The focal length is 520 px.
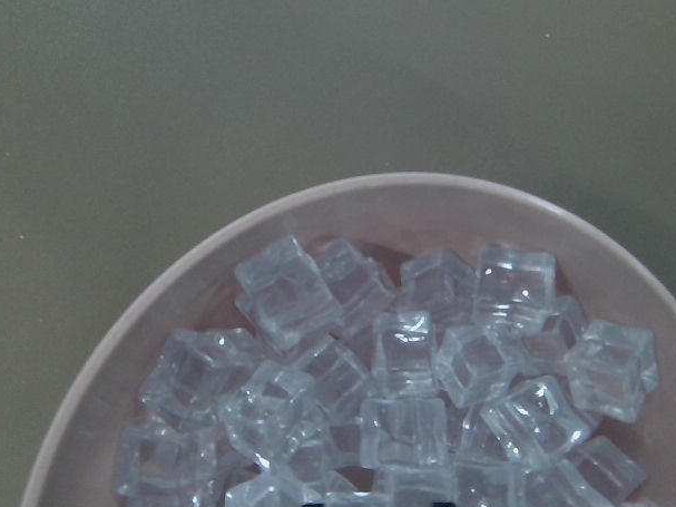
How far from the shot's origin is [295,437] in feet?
0.557

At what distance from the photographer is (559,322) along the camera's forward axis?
6.94 inches

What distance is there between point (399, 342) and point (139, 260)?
11.7 centimetres

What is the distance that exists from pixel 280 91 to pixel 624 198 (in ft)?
0.622

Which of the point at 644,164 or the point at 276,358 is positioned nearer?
the point at 276,358

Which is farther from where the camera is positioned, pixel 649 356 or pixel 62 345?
pixel 62 345

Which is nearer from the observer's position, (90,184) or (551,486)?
(551,486)

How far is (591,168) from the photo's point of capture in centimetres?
27.5

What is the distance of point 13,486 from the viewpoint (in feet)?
0.647

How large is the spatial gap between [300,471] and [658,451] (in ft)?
0.413

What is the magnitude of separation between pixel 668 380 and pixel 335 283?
115 mm

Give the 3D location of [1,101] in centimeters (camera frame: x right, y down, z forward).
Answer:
(-14.4, -6.5, 22.2)

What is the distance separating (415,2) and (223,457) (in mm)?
237

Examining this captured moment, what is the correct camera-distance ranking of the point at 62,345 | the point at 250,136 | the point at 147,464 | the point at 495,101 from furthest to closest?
the point at 495,101, the point at 250,136, the point at 62,345, the point at 147,464

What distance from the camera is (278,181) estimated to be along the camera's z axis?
0.786 ft

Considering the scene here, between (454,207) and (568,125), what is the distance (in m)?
0.152

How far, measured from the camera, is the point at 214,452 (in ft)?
0.537

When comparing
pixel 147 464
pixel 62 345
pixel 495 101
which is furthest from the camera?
pixel 495 101

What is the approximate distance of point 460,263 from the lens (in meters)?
0.186

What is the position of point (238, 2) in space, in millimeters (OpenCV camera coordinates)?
(-48, -122, 252)

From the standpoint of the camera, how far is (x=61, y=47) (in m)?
0.231

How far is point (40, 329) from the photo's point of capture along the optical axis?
8.23 inches

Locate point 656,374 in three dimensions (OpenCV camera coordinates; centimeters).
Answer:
(10.5, 4.0, 17.0)
